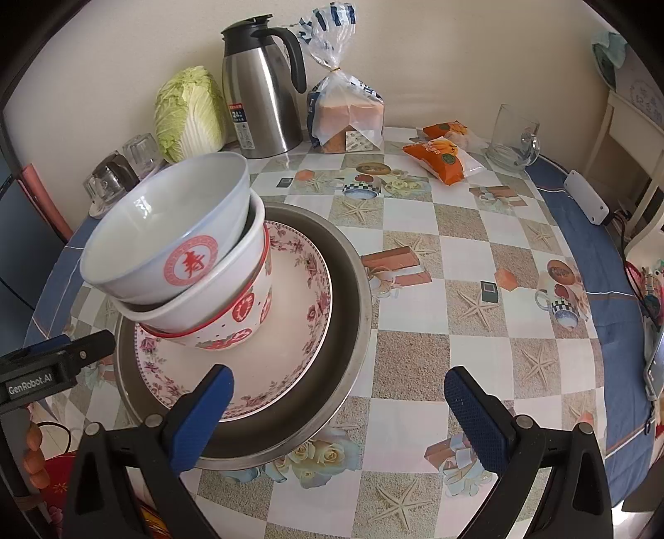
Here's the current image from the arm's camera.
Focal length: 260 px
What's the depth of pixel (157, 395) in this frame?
Approximately 14.1 centimeters.
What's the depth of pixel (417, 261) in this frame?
Approximately 26.0 centimeters.
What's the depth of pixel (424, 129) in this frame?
Approximately 39.1 centimeters.
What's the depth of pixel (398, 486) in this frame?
Approximately 15.1 centimeters.
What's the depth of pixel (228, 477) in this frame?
Approximately 15.8 centimeters.
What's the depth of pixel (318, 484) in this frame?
Approximately 15.7 centimeters.
